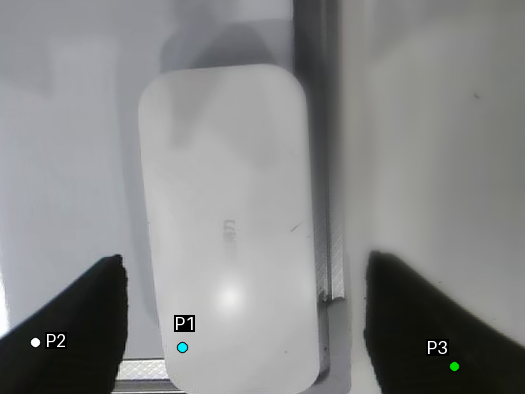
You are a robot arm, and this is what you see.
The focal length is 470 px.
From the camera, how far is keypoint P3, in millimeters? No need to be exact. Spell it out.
seventy-seven millimetres
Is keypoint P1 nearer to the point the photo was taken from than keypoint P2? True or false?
false
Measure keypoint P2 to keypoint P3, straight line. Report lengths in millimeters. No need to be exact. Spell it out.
sixty-eight millimetres
